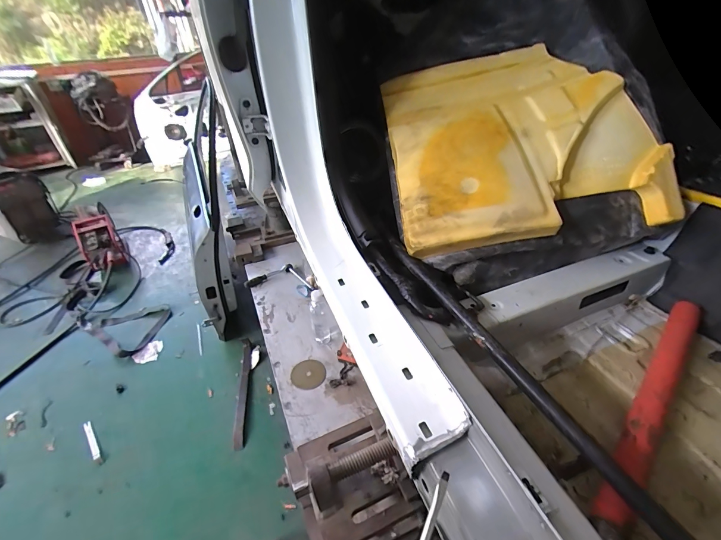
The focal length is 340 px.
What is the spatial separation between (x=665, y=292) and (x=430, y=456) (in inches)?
27.35

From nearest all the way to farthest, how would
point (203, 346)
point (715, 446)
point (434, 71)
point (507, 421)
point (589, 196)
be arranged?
point (507, 421) < point (715, 446) < point (589, 196) < point (434, 71) < point (203, 346)

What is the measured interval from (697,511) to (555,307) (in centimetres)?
32.2

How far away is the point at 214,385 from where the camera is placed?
1.664 m

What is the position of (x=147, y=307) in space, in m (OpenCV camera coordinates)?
(-1.377, 0.246, 2.204)

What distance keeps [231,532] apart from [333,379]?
2.415ft

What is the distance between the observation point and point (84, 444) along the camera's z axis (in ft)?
4.889

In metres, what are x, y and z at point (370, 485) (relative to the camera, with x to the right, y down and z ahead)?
(0.017, 0.354, 0.558)

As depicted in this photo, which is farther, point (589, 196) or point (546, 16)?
point (546, 16)

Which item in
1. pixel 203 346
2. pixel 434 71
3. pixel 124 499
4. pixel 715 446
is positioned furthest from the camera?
pixel 203 346

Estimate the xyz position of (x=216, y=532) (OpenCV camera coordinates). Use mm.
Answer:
(-511, 933, 1206)

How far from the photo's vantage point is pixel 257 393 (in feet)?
5.260

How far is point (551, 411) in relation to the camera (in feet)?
1.485

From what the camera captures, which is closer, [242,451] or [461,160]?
[461,160]

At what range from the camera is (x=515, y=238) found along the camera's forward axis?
644 millimetres

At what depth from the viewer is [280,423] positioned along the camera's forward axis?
57.85 inches

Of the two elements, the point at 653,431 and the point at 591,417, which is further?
the point at 591,417

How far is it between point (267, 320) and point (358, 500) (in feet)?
2.467

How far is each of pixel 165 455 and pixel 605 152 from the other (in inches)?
72.74

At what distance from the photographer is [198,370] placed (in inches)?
68.36

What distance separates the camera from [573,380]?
0.602m

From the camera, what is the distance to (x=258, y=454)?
1405mm

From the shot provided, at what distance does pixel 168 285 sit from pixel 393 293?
91.13 inches
